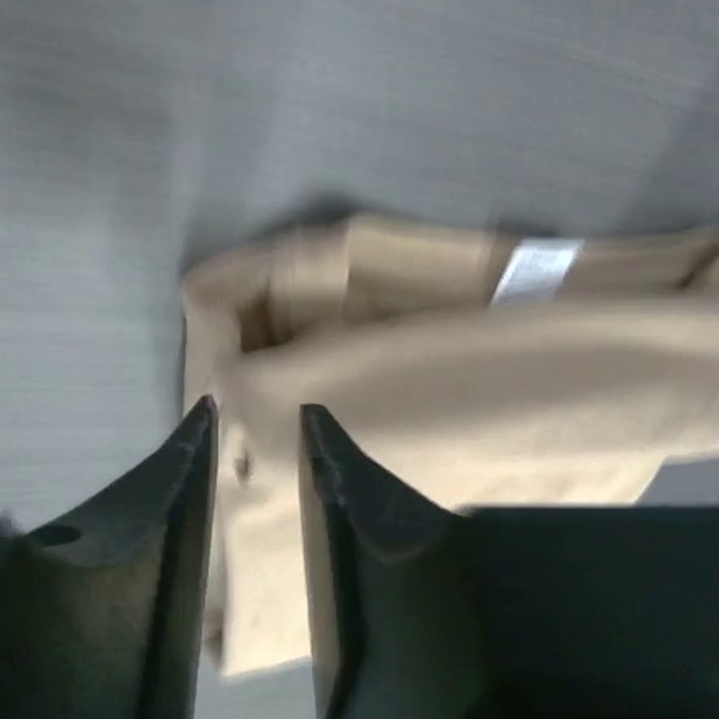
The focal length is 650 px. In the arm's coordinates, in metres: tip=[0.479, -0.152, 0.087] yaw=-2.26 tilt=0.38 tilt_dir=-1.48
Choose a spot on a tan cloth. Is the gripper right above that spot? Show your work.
Tan cloth: pixel (560, 399)
Going straight down, the gripper lands at: (206, 275)
Error right in the picture ≈ 0.099 m
Error up in the picture ≈ -0.032 m
Picture right, in the arm's axes = (cos(yaw), sin(yaw)) = (cos(-2.26), sin(-2.26)) = (-0.636, -0.772)
Picture up, in the arm's axes = (-sin(yaw), cos(yaw)) = (0.772, -0.636)
Move = error right × picture right + error up × picture up = 0.099 × (-0.636, -0.772) + (-0.032) × (0.772, -0.636) = (-0.088, -0.056) m
Goal = tip + move = (0.479, -0.152) + (-0.088, -0.056) = (0.391, -0.208) m
Distance to move = √((-0.088)² + (-0.056)²) = 0.104 m
Lined up (within 0.02 m)? 0.104 ≥ 0.02, so no
